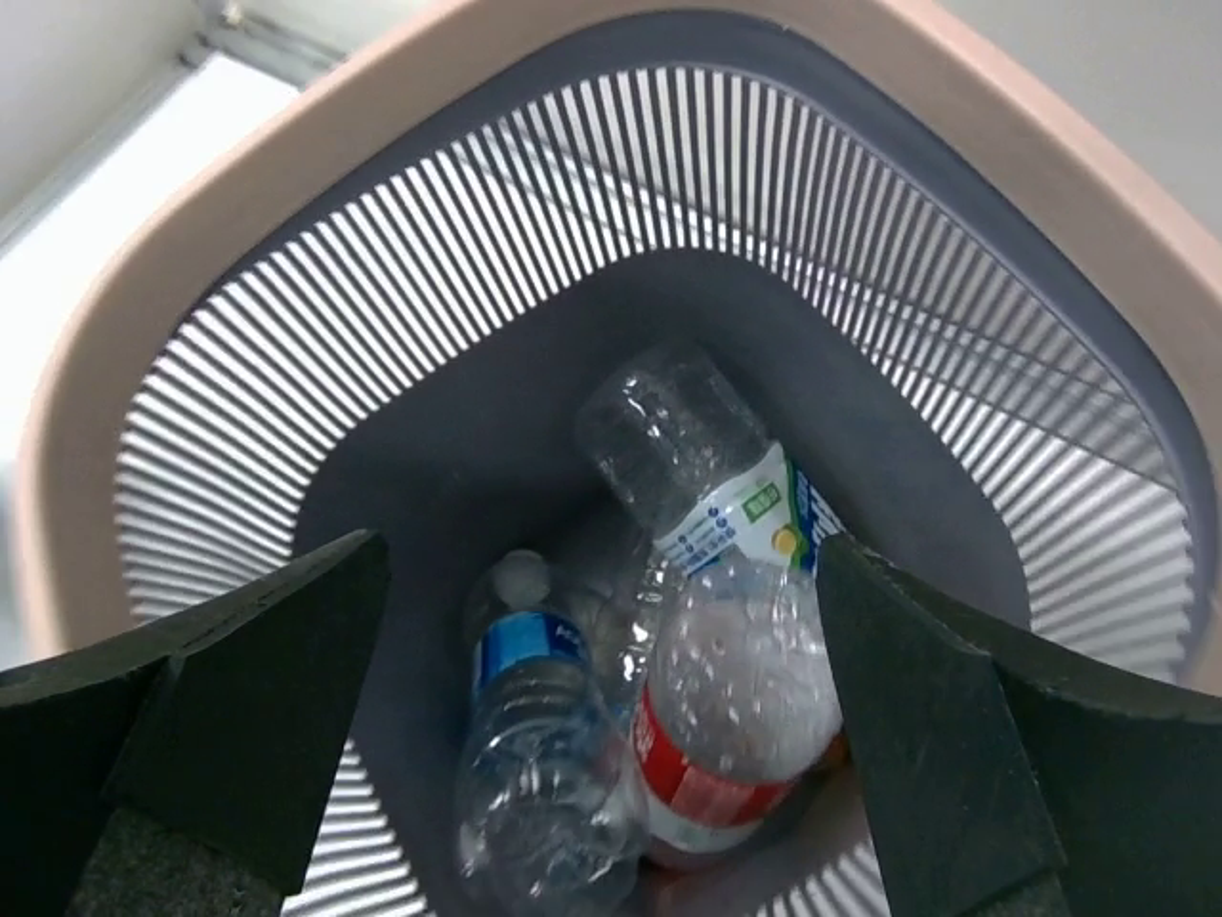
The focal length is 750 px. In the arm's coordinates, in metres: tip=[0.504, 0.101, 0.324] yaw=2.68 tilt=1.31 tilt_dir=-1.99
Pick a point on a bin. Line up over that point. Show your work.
Bin: at (363, 329)
Where the gripper would land: (653, 640)
Gap right in the picture ≈ -0.099 m
Gap up in the picture ≈ 0.105 m
Picture right, in the arm's axes = (cos(yaw), sin(yaw)) = (cos(2.68), sin(2.68)) = (-0.895, 0.445)
Picture up, in the arm's axes = (-sin(yaw), cos(yaw)) = (-0.445, -0.895)
Move = gap right × picture right + gap up × picture up = -0.099 × (-0.895, 0.445) + 0.105 × (-0.445, -0.895) = (0.042, -0.138) m
Goal = tip + move = (0.504, 0.101) + (0.042, -0.138) = (0.546, -0.037) m
Length of the move = √(0.042² + (-0.138)²) = 0.144 m
Lined up to begin with (within 0.02 m)? 0.144 ≥ 0.02, so no
